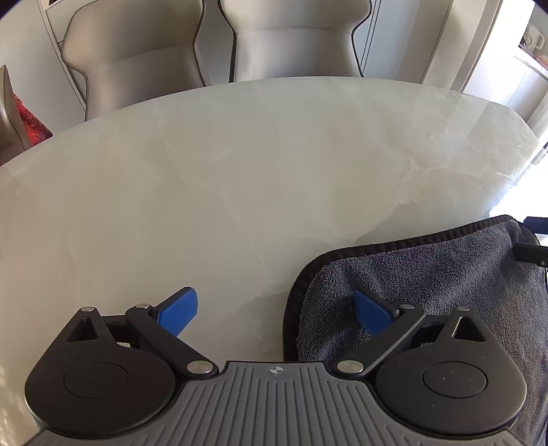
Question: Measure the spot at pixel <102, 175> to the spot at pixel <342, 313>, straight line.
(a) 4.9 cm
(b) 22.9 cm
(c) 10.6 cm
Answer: (b)

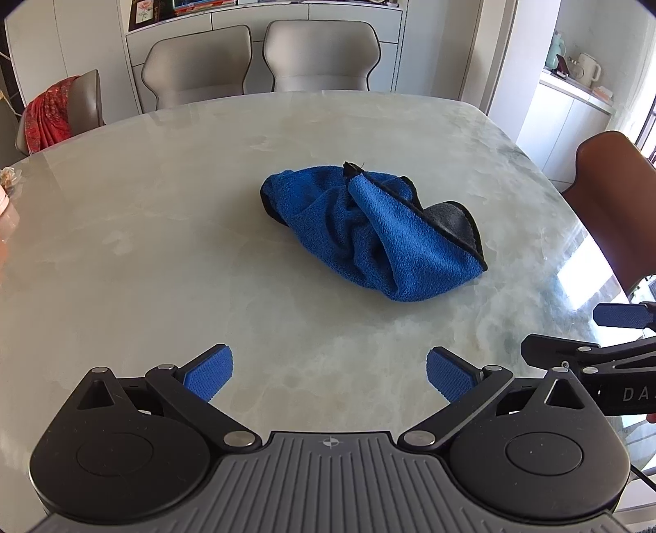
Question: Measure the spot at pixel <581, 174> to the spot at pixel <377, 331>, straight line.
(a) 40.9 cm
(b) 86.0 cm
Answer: (b)

